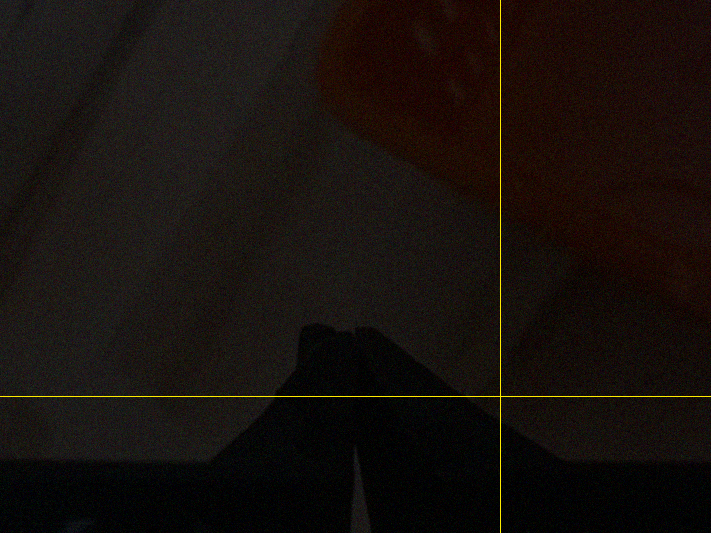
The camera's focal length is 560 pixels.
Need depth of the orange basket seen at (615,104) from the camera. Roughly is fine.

Approx. 13 cm.

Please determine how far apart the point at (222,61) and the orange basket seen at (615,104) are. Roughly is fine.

Approx. 10 cm.

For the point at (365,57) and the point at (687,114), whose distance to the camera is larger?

The point at (687,114).

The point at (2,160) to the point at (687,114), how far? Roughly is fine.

Approx. 19 cm.

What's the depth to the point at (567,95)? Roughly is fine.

Approx. 13 cm.

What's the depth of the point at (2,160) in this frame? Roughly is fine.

Approx. 17 cm.

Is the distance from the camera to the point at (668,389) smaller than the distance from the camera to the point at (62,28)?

Yes.

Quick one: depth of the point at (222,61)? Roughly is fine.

Approx. 16 cm.

